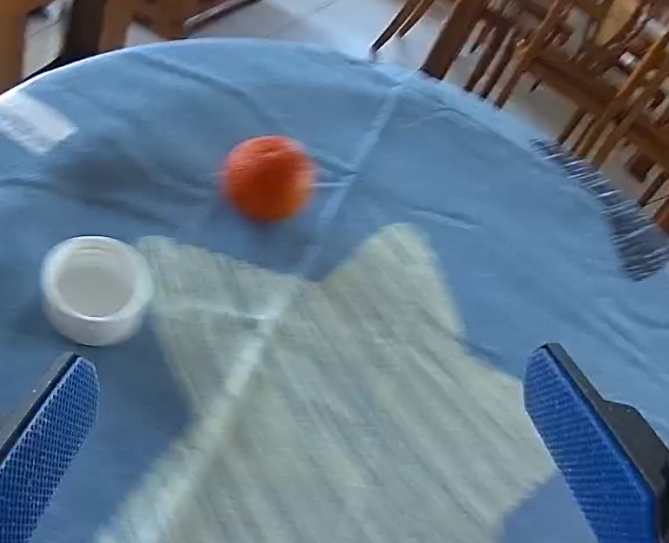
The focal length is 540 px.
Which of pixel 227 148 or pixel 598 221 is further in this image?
pixel 598 221

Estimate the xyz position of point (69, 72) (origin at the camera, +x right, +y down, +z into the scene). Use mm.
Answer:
(-140, -102, 244)

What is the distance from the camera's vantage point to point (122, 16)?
39.14 inches

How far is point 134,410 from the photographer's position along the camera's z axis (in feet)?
0.531

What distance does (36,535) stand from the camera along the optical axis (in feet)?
0.398

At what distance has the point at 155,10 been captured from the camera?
1643 millimetres

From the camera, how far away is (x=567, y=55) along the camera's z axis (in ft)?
5.951

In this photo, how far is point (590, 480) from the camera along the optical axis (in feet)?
0.269

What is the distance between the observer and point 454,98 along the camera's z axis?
403 mm

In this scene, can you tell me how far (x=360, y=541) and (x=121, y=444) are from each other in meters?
0.083

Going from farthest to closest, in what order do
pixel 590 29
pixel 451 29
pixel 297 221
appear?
pixel 451 29
pixel 590 29
pixel 297 221

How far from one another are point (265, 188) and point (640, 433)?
182mm

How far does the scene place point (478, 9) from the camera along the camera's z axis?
190.1 centimetres

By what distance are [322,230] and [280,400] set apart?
0.094 meters

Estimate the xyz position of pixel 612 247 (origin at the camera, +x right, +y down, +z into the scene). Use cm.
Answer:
(20.5, -1.3, 35.9)

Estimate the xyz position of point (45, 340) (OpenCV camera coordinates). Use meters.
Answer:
(-0.096, 0.025, 0.162)

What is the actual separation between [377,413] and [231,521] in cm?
7.3

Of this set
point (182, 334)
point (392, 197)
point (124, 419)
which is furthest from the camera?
point (392, 197)

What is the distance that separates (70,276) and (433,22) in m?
2.998

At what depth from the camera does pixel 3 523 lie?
65mm

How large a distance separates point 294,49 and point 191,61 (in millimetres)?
91

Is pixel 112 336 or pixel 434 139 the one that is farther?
pixel 434 139

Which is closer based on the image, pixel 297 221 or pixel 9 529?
pixel 9 529
